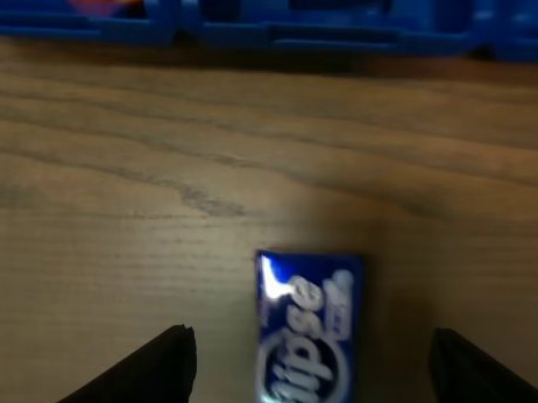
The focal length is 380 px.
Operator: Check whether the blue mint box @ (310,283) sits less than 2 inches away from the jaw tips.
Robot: yes
